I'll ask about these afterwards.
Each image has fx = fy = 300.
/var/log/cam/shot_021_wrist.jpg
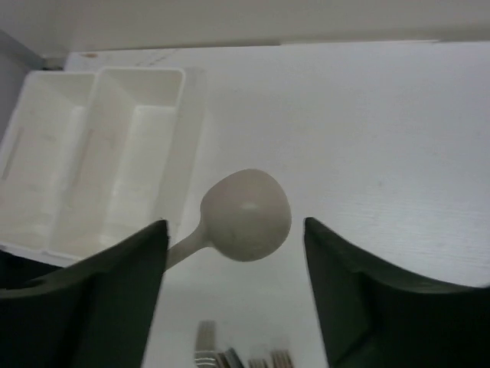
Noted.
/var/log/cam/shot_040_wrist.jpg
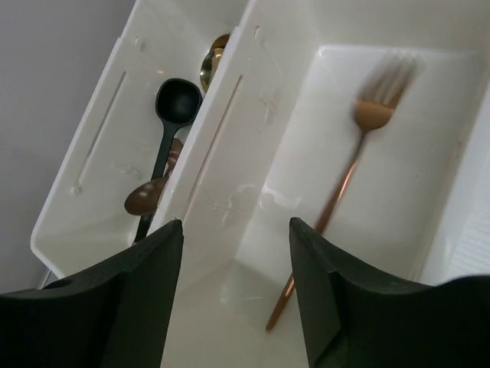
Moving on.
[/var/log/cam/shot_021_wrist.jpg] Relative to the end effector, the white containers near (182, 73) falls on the left.
